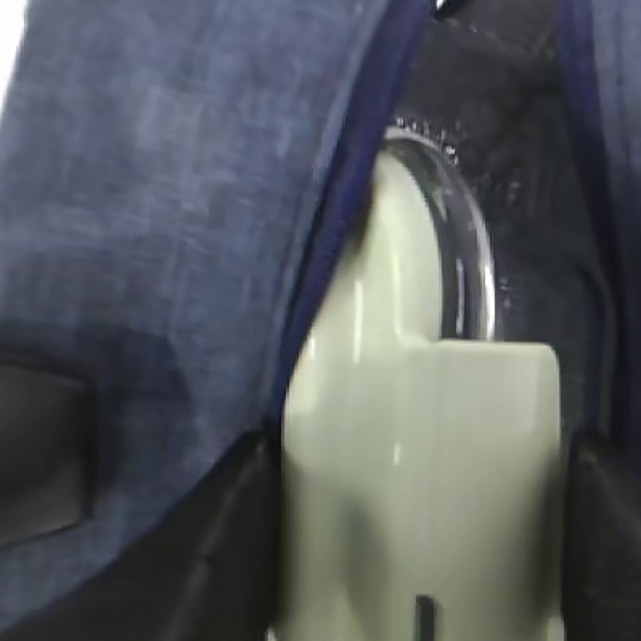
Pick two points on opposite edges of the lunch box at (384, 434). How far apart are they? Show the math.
Physical span ≈ 3.8 cm
Opposite edges: (284, 430), (560, 442)
Span in the image = sqrt((560 - 284)^2 + (442 - 430)^2) = 276 px
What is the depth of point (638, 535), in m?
0.087
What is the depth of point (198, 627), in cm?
7.7
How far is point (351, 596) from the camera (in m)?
0.103
